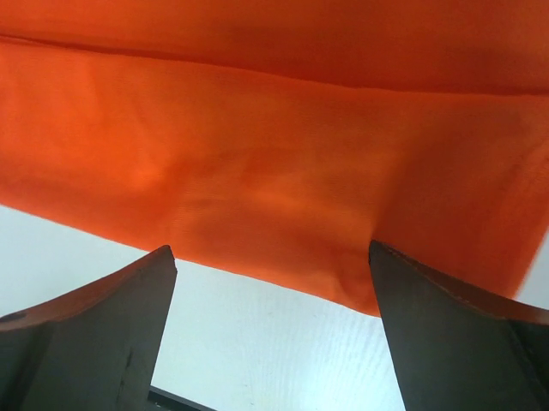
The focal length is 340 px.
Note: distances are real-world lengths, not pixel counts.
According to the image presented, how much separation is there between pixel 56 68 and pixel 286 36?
0.117 metres

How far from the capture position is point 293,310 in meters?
0.211

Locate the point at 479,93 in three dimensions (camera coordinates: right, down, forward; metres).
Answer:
(0.069, -0.039, 0.114)

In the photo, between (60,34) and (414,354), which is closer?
(414,354)

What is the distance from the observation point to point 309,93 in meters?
0.131

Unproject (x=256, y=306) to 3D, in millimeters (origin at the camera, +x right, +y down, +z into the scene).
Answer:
(-13, 66, 224)

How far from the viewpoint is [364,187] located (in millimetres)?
137

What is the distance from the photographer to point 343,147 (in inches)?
5.23

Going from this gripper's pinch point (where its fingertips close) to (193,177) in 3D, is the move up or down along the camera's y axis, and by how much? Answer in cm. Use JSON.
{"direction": "up", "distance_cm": 3.2}

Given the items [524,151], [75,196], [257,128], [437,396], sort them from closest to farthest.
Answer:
1. [437,396]
2. [524,151]
3. [257,128]
4. [75,196]

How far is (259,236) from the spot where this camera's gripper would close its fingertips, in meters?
0.017

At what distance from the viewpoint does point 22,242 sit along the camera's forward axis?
27.4 cm

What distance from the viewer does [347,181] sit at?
0.138m

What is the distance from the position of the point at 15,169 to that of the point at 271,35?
17.5cm

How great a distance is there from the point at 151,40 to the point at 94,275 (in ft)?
0.645

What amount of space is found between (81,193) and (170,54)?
0.102m

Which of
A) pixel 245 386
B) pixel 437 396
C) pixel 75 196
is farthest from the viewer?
pixel 245 386

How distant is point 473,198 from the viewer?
0.415 feet

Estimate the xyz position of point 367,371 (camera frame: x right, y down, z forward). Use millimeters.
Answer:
(59, 106, 217)

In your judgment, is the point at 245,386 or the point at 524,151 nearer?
the point at 524,151

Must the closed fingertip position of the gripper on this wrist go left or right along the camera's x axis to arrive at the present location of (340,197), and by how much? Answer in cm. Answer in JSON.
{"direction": "right", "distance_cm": 2.8}

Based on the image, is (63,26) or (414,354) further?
(63,26)

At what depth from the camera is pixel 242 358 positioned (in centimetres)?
26.2

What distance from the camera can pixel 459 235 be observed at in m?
0.133

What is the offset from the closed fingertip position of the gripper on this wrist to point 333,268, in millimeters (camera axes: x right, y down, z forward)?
(28, 11, 10)

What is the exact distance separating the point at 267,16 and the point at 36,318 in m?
0.119

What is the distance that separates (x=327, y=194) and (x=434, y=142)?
0.045 meters
